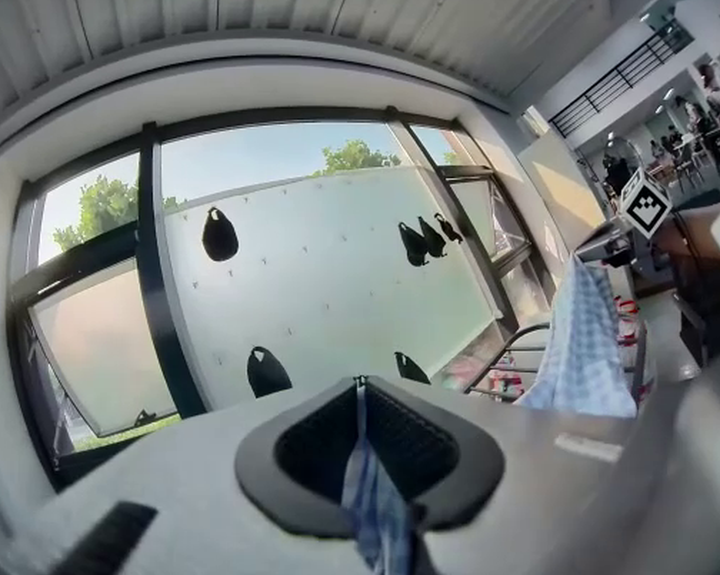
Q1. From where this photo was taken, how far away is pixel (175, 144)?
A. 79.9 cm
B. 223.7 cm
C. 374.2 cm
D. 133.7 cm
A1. A.

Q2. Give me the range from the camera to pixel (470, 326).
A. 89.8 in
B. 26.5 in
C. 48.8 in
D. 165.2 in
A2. C.

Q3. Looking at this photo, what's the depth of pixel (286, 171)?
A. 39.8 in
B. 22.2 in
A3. A.

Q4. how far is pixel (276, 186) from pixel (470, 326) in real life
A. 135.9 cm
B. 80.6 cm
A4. A.

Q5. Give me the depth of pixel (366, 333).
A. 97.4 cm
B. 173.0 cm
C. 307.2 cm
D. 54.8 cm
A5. A.

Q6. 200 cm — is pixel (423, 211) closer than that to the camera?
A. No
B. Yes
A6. B.

